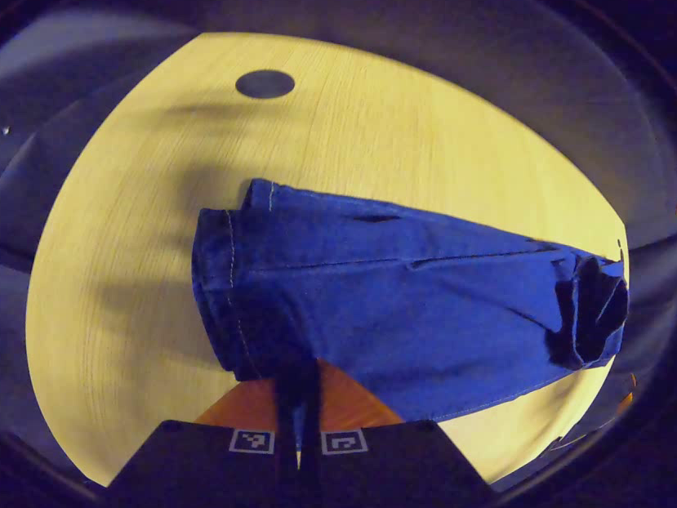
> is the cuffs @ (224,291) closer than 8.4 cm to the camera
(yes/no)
no
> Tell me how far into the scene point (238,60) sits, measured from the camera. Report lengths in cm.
Somewhere near 18.1 cm.
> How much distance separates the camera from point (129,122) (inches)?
Around 5.9 in.
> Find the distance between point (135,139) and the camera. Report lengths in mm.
Close to 149 mm.
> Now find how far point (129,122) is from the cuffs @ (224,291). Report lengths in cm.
I get 19.8 cm.
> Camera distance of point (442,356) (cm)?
Approximately 16.5 cm.
